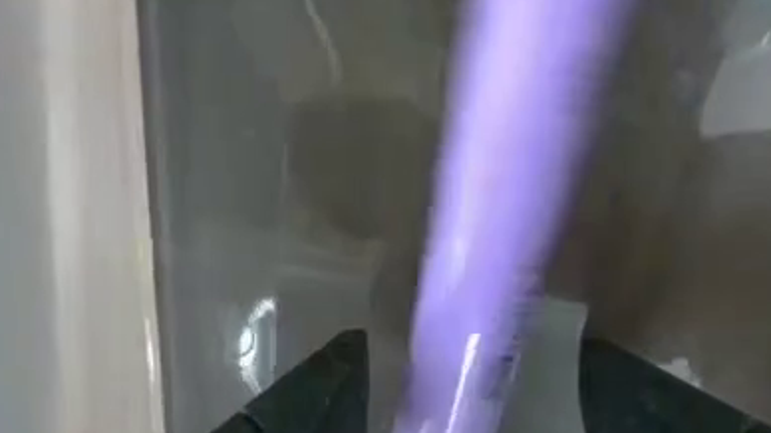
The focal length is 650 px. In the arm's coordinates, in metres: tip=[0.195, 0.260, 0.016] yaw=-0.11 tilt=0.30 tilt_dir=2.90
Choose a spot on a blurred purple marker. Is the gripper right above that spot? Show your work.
Blurred purple marker: pixel (465, 267)
Where the gripper would land: (482, 364)
Offset right in the picture ≈ 0.000 m
Offset up in the picture ≈ 0.021 m
Picture right, in the arm's axes = (cos(yaw), sin(yaw)) = (cos(-0.11), sin(-0.11)) = (0.994, -0.110)
Picture up, in the arm's axes = (-sin(yaw), cos(yaw)) = (0.110, 0.994)
Move = offset right × picture right + offset up × picture up = 0.000 × (0.994, -0.110) + 0.021 × (0.110, 0.994) = (0.002, 0.021) m
Target = tip + move = (0.195, 0.260) + (0.002, 0.021) = (0.197, 0.281) m
Distance to move = √(0.002² + 0.021²) = 0.021 m
Lined up (within 0.02 m)? 0.021 ≥ 0.02, so no
